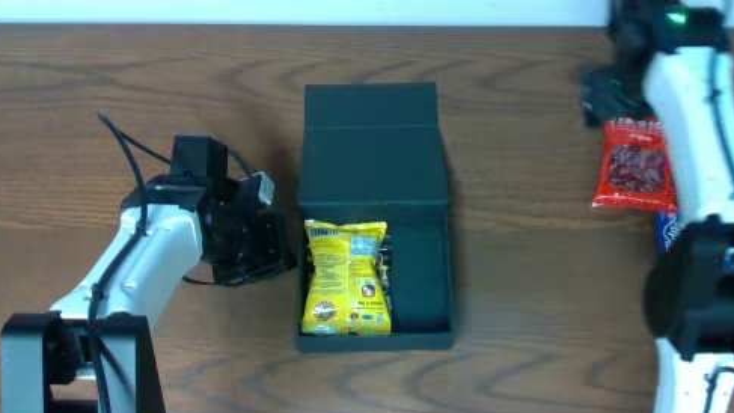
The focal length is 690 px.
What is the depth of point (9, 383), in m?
0.452
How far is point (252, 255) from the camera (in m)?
0.785
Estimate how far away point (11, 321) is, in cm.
45.8
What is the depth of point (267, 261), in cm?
79.2
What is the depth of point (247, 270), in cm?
80.2
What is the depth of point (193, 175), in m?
0.708
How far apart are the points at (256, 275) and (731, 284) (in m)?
0.506
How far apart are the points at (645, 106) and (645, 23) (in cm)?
16.2
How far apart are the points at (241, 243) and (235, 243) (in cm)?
1.0
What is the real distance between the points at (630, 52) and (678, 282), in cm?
23.4
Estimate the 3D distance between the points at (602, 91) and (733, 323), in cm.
35.2
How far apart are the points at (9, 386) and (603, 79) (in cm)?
68.8
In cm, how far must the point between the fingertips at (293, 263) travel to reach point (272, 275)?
8.4
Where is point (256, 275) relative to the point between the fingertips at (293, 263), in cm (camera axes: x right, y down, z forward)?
-3.0, 1.5, -8.3
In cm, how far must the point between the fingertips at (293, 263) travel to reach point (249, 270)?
10.2
